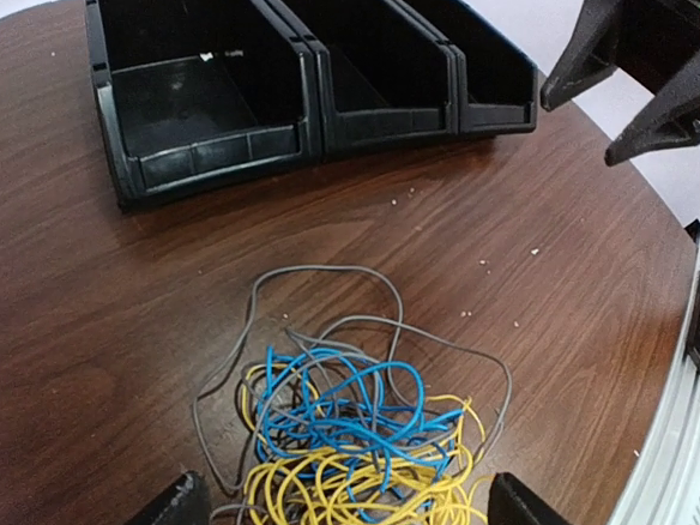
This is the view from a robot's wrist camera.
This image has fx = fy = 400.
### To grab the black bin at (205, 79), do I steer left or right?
left

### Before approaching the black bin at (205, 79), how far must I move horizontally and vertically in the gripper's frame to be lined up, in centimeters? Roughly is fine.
11 cm to the left, then 12 cm up.

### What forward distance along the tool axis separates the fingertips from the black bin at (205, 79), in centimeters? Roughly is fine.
Approximately 26 cm.

